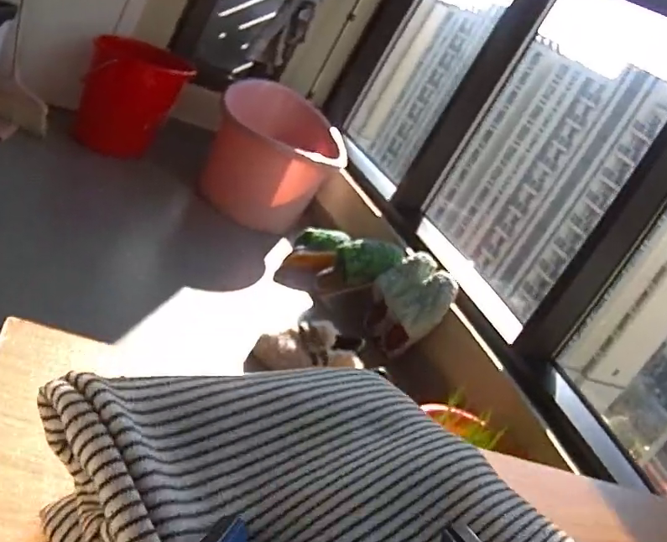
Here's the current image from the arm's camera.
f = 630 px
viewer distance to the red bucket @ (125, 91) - 175cm.
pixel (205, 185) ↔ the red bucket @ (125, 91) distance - 39cm.
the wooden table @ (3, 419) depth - 21cm.
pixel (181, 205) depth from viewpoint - 178cm.
